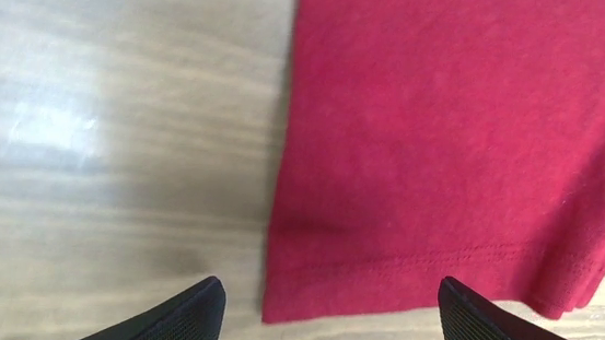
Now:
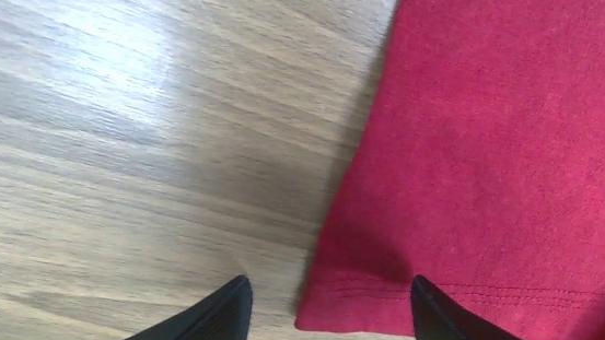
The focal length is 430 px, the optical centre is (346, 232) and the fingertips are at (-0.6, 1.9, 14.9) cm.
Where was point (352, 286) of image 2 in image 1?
[308, 273]
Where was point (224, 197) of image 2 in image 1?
[175, 210]
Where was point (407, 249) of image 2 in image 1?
[349, 231]
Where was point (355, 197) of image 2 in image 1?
[292, 190]
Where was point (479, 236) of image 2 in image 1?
[409, 208]
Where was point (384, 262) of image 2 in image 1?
[331, 246]
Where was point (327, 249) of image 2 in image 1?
[278, 243]
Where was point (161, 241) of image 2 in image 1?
[123, 261]
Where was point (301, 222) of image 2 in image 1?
[249, 221]
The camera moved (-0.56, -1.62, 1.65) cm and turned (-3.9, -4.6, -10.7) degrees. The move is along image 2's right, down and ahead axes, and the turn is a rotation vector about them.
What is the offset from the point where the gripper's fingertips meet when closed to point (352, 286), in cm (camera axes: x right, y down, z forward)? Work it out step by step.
Match in image 1: (308, 273)
Lens distortion: small
Corrected for the turn = (308, 273) rotated by (3.9, 4.6, 10.7) degrees = (338, 239)
Parallax in y = 239 − 286 = -47 px
Pixels from centre = 239 − 232 = 7 px
Depth = (focal length × move down − pixels from centre × move ahead) ÷ parallax = (430 × (-1.62) − 7 × 1.65) ÷ (-47) = (-696.6 − 11.55) ÷ (-47) = -708.15 ÷ (-47) = 15.1 cm
Right of the camera = (x − centre x) × depth ÷ focal length = (352 − 346) × 15.1 ÷ 430 = 0.2 cm
Down from the camera = (y − centre y) × depth ÷ focal length = (286 − 232) × 15.1 ÷ 430 = 1.9 cm
From the fingertips = (right, down, depth) − fingertips = (0.2, 1.9, 15.1) − (-0.6, 1.9, 14.9) = (0.8, 0.0, 0.2) cm
If I closed now, would that point be between the fingertips? yes
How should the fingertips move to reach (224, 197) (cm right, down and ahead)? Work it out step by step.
Match in image 1: (175, 210)
Lens distortion: small
Corrected for the turn = (175, 210) rotated by (3.9, 4.6, 10.7) degrees = (222, 154)
Parallax in y = 154 − 197 = -43 px
Pixels from centre = 154 − 232 = -78 px
Depth = (focal length × move down − pixels from centre × move ahead) ÷ parallax = (430 × (-1.62) − (-78) × 1.65) ÷ (-43) = (-696.6 − (-128.7)) ÷ (-43) = -567.9 ÷ (-43) = 13.2 cm
Right of the camera = (x − centre x) × depth ÷ focal length = (224 − 346) × 13.2 ÷ 430 = -3.7 cm
Down from the camera = (y − centre y) × depth ÷ focal length = (197 − 232) × 13.2 ÷ 430 = -1.1 cm
From the fingertips = (right, down, depth) − fingertips = (-3.7, -1.1, 13.2) − (-0.6, 1.9, 14.9) = (-3.1, -3.0, -1.7) cm
If I closed now, would that point be between the fingertips? no
